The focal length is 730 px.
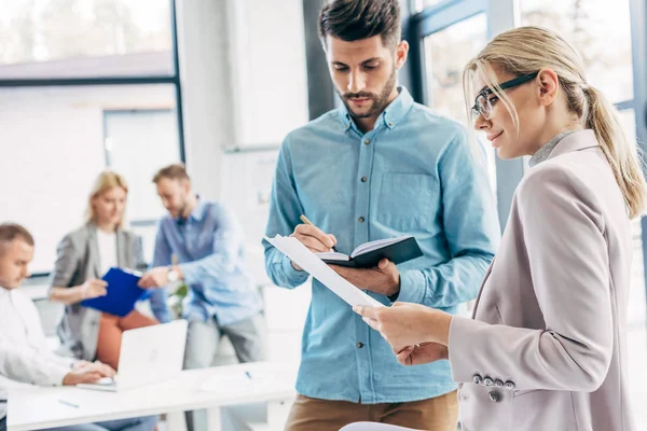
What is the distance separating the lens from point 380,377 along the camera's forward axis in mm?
1859

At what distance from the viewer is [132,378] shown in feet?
9.48

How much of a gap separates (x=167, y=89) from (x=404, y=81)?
287 cm

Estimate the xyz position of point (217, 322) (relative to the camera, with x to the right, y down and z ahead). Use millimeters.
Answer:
(-654, 660, 4469)

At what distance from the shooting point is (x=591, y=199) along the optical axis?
108 cm

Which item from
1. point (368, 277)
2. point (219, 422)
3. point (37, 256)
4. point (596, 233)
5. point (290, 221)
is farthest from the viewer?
point (37, 256)

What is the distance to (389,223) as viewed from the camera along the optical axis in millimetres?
1911

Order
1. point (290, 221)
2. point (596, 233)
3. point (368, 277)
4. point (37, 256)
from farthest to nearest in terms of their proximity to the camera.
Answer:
point (37, 256), point (290, 221), point (368, 277), point (596, 233)

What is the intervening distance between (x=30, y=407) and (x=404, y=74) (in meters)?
2.50

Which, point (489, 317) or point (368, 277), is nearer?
point (489, 317)

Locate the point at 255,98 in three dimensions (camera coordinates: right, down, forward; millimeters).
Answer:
(-525, -897, 5570)

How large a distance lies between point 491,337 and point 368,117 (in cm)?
98

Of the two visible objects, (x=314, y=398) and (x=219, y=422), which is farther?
(x=219, y=422)

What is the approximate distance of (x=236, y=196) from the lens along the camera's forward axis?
5.18 meters

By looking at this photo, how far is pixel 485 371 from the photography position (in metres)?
1.16

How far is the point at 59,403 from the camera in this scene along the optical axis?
9.03 feet

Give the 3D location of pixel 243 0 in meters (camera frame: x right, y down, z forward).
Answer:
(-0.61, -1.63, 5.51)

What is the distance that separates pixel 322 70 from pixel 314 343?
3199 mm

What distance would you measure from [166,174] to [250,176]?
2.76ft

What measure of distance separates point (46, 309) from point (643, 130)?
4.45 m

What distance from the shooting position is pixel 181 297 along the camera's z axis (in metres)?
4.97

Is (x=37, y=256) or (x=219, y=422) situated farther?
(x=37, y=256)

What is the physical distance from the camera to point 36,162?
586 centimetres
